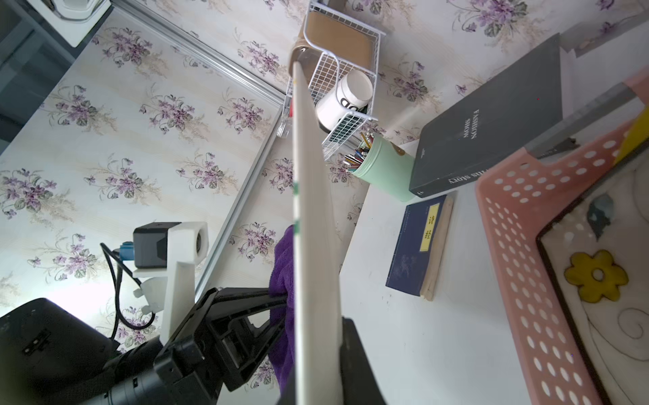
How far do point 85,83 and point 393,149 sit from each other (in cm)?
85.6

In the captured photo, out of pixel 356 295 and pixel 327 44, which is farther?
pixel 356 295

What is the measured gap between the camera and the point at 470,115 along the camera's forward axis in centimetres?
43.2

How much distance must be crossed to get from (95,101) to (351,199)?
0.822 meters

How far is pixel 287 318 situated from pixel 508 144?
37.3cm

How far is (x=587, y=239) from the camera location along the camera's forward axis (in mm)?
237

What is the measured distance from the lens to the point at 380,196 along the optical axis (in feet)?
2.387

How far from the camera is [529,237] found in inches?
11.30

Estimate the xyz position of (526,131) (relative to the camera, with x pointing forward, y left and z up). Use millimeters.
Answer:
(316, -277, 91)

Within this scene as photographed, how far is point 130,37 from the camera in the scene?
67.5cm

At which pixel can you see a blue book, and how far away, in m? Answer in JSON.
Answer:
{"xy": [417, 246], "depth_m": 0.460}

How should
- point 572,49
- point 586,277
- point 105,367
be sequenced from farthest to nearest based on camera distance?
point 572,49 > point 586,277 > point 105,367

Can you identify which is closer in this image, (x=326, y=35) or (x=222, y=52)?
(x=326, y=35)

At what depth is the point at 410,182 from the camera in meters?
0.529

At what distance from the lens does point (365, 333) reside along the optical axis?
51.9 centimetres

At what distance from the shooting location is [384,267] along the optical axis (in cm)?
55.3

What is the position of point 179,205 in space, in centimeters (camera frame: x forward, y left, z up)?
(68.2, 44.1, -1.2)

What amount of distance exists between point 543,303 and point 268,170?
721 millimetres
